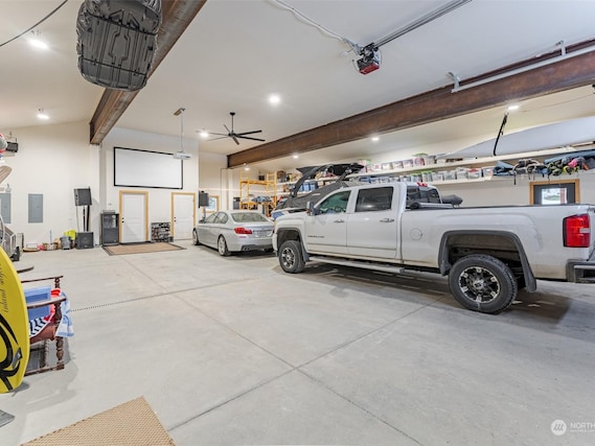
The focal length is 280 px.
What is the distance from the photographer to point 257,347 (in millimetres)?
2456

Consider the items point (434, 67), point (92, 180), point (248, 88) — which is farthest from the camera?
point (92, 180)

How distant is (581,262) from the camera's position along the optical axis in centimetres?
270

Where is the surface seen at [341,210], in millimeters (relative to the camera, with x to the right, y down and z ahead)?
(741, -212, 4773)

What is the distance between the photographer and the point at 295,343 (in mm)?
2541

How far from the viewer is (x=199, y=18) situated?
13.1 feet

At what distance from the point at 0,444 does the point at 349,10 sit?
16.8ft

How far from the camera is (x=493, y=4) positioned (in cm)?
356

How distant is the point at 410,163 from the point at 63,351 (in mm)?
8474

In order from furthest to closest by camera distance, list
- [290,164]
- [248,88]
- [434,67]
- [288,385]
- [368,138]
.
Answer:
[290,164]
[368,138]
[248,88]
[434,67]
[288,385]

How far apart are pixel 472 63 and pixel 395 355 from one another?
206 inches

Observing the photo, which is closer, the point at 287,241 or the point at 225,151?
the point at 287,241

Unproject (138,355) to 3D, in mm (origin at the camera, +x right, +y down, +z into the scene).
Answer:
(-1318, 1100, 2300)

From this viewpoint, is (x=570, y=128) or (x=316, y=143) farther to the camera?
(x=316, y=143)

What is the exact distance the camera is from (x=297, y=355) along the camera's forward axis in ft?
7.59

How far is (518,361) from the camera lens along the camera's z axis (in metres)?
2.23

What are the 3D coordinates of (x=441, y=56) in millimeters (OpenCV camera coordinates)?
(2439, -2815, 4782)

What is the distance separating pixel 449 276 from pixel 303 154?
26.8 ft

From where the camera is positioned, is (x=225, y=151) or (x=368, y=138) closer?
(x=368, y=138)

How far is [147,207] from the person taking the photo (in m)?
11.0

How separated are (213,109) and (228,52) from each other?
2910 mm

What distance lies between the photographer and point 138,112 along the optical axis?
8278 millimetres

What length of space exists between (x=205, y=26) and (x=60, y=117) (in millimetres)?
7368
